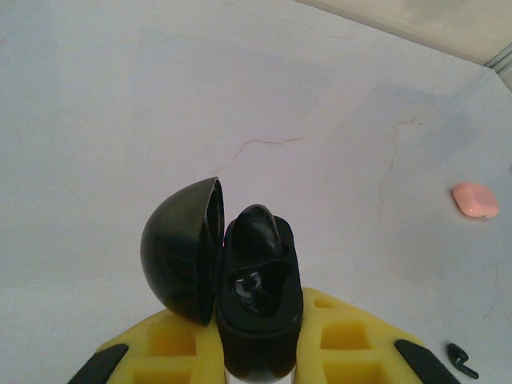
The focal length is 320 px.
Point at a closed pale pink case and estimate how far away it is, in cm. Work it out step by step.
Location: (474, 201)
Edge pixels: (474, 183), (474, 218)
Size in pixels = 218 - 183 = 35 px
True size ~ 4.4 cm
Depth = focal length * true size / size in pixels = 320 * 4.4 / 35 = 40.2 cm
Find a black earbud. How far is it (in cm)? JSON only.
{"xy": [462, 361], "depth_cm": 26.1}
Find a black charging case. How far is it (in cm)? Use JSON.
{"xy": [260, 304], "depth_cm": 7.5}
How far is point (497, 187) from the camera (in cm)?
45.2
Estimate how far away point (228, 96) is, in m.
0.318
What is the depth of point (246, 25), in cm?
39.7
